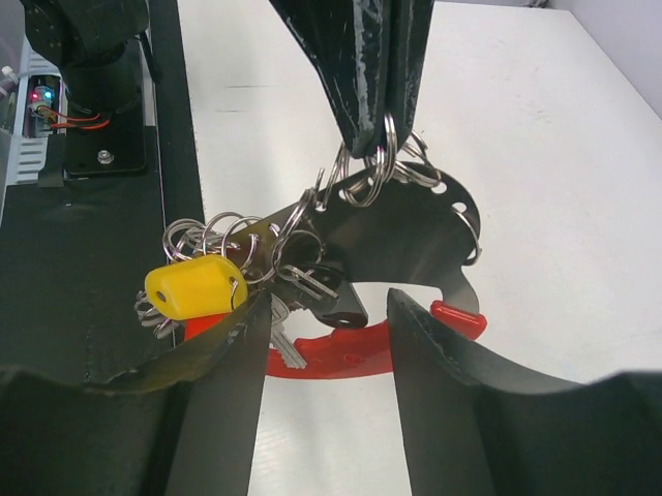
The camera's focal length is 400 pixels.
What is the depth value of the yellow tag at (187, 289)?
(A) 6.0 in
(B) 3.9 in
(A)
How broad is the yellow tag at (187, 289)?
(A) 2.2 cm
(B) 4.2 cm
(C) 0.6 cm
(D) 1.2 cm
(A)
